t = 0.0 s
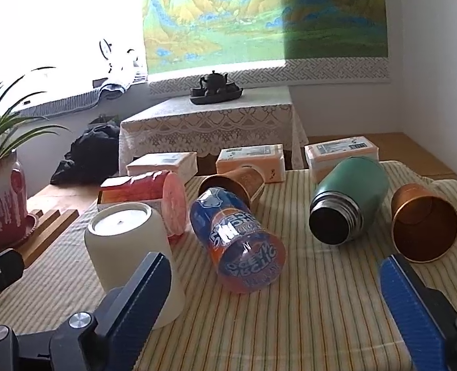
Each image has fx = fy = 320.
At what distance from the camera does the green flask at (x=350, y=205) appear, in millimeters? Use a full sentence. The distance between the camera and the green flask at (x=350, y=205) comes out to 301 millimetres.
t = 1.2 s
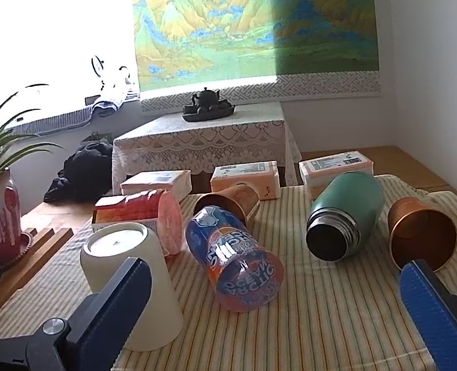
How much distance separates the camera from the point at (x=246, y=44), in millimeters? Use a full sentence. The point at (x=246, y=44) appears at a camera distance of 1695 millimetres.
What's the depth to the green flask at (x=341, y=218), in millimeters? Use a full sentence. From the lens, the green flask at (x=341, y=218) is about 303 millimetres away.
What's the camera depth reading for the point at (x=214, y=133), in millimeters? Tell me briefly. The point at (x=214, y=133) is at a depth of 1190 millimetres.
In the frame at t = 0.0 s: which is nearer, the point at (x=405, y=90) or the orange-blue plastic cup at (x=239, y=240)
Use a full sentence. In the depth comparison of the point at (x=405, y=90) and the orange-blue plastic cup at (x=239, y=240), the closer one is the orange-blue plastic cup at (x=239, y=240).
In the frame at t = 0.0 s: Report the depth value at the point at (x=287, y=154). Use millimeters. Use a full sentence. The estimated depth of the point at (x=287, y=154) from the camera is 1207 millimetres.
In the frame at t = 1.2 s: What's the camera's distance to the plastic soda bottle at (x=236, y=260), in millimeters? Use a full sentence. The camera depth at the plastic soda bottle at (x=236, y=260) is 263 millimetres.
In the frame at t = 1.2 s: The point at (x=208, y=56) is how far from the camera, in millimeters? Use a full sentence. In camera coordinates, the point at (x=208, y=56) has a depth of 1748 millimetres.
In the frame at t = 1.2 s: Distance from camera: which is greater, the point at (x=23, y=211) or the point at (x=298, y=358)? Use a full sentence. Comparing the point at (x=298, y=358) and the point at (x=23, y=211), the more distant object is the point at (x=23, y=211).
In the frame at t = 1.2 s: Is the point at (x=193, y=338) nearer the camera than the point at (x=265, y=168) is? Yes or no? Yes.
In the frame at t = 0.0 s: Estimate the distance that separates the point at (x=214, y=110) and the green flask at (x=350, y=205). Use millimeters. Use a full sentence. The distance from the point at (x=214, y=110) to the green flask at (x=350, y=205) is 947 millimetres.
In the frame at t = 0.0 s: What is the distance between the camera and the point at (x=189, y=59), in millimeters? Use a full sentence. Relative to the camera, the point at (x=189, y=59) sits at a depth of 1786 millimetres.
